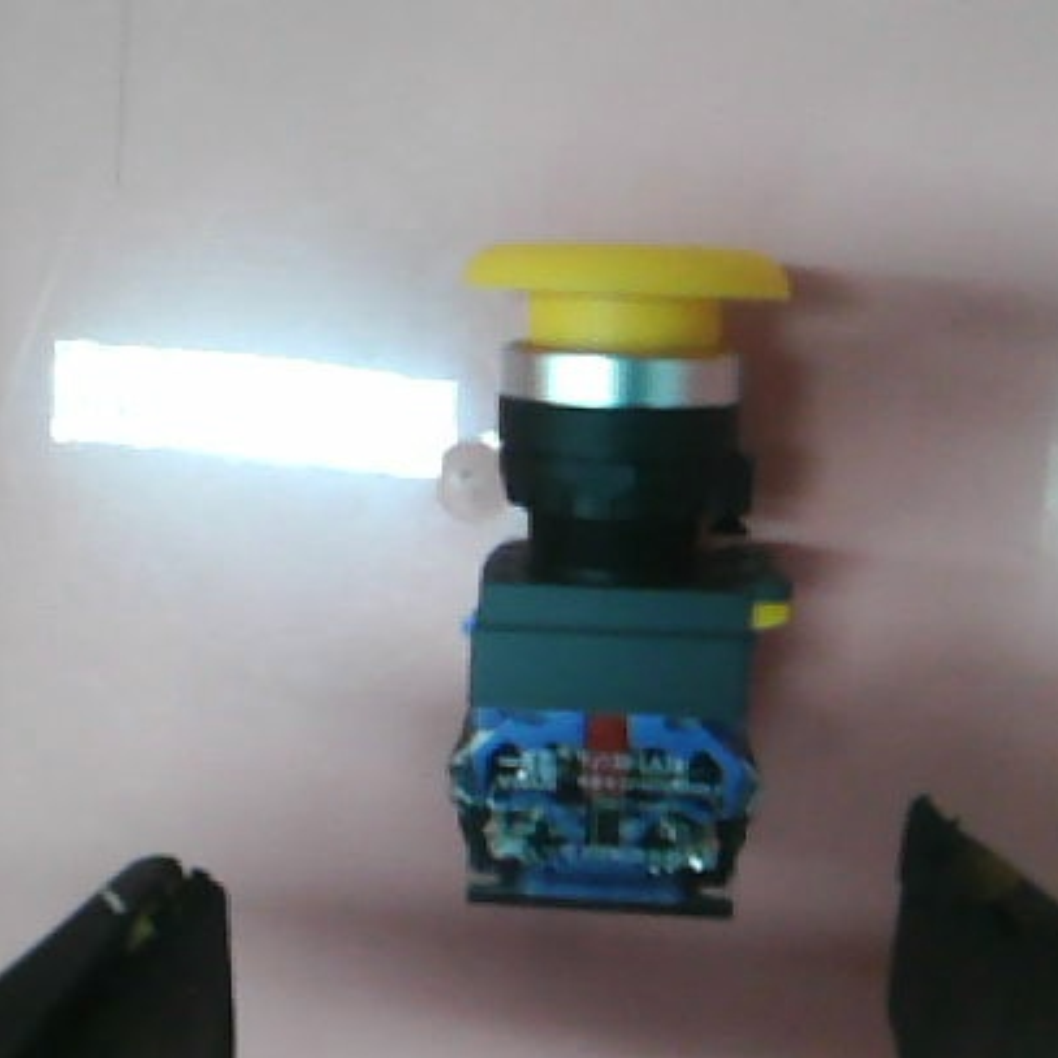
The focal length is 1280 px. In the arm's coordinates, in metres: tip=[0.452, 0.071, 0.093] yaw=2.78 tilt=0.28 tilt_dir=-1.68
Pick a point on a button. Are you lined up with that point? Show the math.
Button: at (609, 625)
Spot straight below the gripper: (579, 837)
Offset right in the picture ≈ 0.004 m
Offset up in the picture ≈ 0.025 m
Picture right, in the arm's axes = (cos(yaw), sin(yaw)) = (cos(2.78), sin(2.78)) = (-0.935, 0.354)
Picture up, in the arm's axes = (-sin(yaw), cos(yaw)) = (-0.354, -0.935)
Move = offset right · picture right + offset up · picture up = 0.004 · (-0.935, 0.354) + 0.025 · (-0.354, -0.935) = (-0.013, -0.022) m
New position = tip + move = (0.452, 0.071) + (-0.013, -0.022) = (0.439, 0.049) m
Distance to move = √((-0.013)² + (-0.022)²) = 0.026 m
Lined up (within 0.02 m)? 0.026 ≥ 0.02, so no
